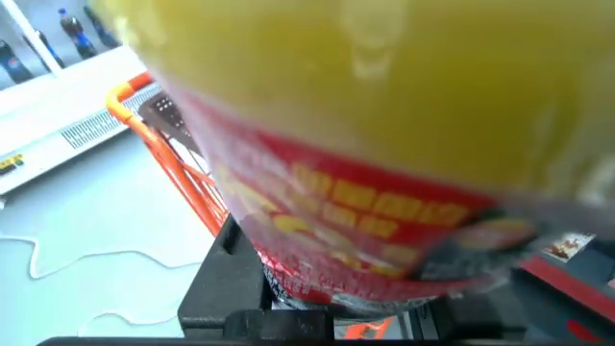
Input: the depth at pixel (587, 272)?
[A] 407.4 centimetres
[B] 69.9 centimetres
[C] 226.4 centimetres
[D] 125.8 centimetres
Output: [B]
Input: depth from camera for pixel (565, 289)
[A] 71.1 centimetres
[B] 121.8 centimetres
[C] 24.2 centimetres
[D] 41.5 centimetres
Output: [A]
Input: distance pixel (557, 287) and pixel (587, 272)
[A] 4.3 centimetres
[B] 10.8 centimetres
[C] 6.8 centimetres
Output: [C]
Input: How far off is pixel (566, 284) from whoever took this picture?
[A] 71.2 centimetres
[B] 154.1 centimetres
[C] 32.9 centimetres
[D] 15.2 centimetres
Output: [A]
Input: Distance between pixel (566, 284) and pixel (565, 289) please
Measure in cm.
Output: 1.1 centimetres.
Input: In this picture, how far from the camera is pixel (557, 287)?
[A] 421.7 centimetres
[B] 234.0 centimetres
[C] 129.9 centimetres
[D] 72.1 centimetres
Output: [D]
